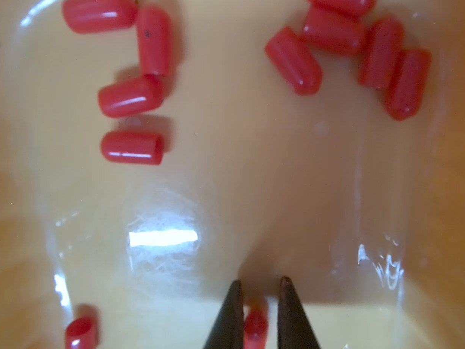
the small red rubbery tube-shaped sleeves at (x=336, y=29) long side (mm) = 17
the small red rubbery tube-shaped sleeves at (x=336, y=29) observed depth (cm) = 7.1
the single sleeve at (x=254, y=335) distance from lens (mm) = 97
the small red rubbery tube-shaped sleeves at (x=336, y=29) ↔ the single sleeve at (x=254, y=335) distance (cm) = 10.3
